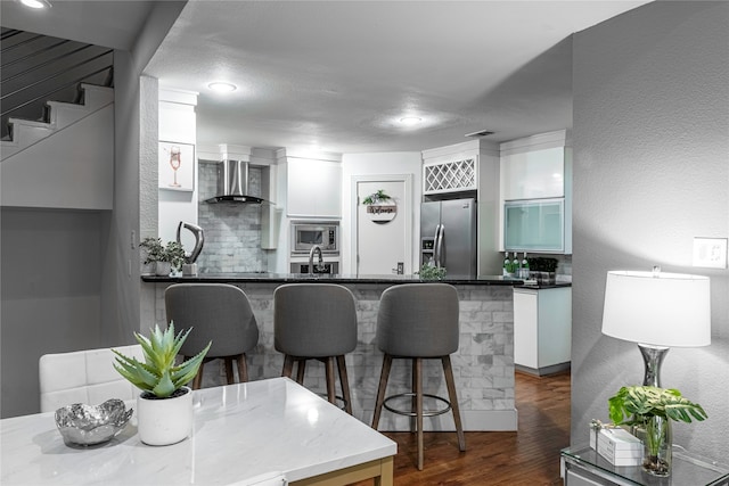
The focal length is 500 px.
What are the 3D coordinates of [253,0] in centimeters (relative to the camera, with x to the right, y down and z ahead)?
(-51, -111, 228)

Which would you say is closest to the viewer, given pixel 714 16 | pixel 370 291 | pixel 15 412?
pixel 714 16

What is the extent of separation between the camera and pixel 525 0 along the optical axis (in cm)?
226

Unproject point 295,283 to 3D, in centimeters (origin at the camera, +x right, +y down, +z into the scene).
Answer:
(-40, 24, 290)

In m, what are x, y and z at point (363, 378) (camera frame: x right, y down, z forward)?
(0.00, 0.92, 3.35)

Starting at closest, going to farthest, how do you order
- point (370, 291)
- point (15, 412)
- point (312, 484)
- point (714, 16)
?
1. point (312, 484)
2. point (714, 16)
3. point (370, 291)
4. point (15, 412)

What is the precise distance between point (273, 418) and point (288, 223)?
14.8ft

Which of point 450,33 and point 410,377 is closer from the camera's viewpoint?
point 450,33

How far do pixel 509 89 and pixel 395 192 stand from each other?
2788 mm

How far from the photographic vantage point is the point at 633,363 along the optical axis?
2309 mm

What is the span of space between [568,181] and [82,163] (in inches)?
169

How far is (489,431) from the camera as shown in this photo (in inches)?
133

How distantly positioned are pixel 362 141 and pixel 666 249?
376 cm

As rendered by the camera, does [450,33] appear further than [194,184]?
No

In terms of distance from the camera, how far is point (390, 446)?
135 centimetres

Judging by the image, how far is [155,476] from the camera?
1.16 meters

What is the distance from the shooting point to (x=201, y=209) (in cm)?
595

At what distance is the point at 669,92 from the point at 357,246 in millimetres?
4389

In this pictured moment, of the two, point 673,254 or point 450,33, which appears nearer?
point 673,254

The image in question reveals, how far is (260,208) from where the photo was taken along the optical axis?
6324 mm

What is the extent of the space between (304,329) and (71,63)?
12.4ft

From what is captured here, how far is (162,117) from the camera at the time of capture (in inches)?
141

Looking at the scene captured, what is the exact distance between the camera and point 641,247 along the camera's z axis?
228cm
